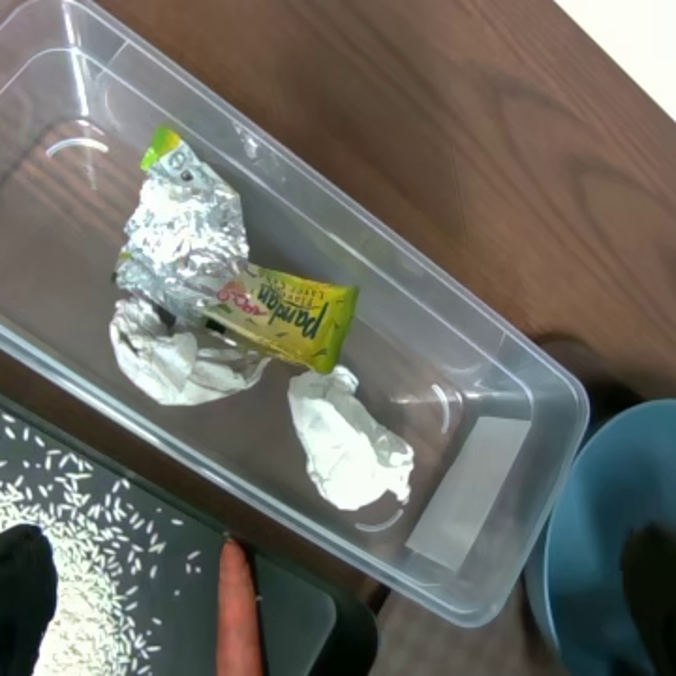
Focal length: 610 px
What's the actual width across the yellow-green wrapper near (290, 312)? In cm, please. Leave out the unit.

6.8

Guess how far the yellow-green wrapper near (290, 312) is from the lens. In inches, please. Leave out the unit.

12.7

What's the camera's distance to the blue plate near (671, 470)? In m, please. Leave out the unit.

0.433

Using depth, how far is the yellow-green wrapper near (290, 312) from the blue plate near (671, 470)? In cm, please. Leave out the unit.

30.6

